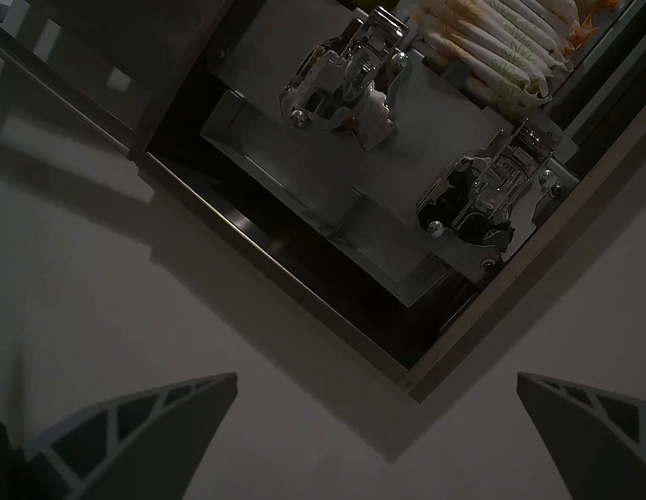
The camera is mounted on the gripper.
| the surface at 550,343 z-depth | 31.0 cm |
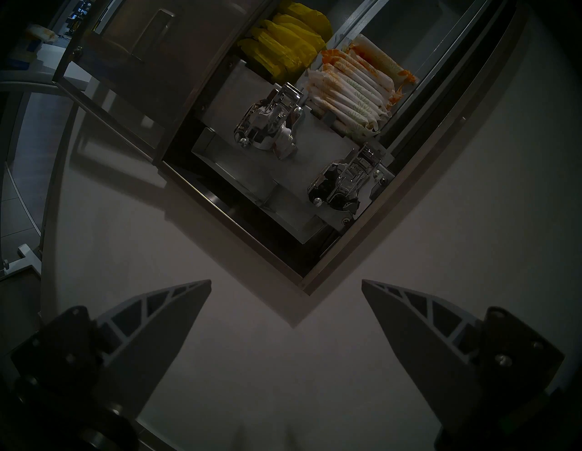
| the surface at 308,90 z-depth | 26.8 cm |
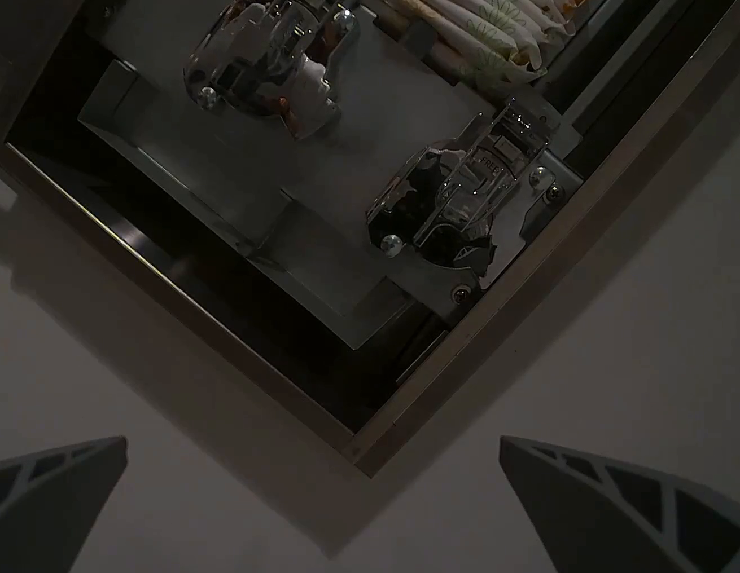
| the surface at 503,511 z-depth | 36.3 cm |
